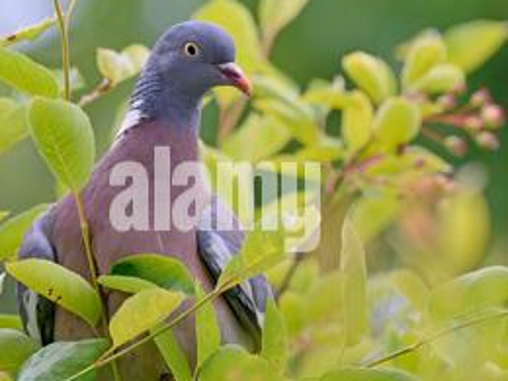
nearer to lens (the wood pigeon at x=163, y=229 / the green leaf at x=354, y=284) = The green leaf.
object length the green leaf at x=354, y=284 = 7 cm.
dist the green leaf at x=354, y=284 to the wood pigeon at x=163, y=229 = 26 cm.
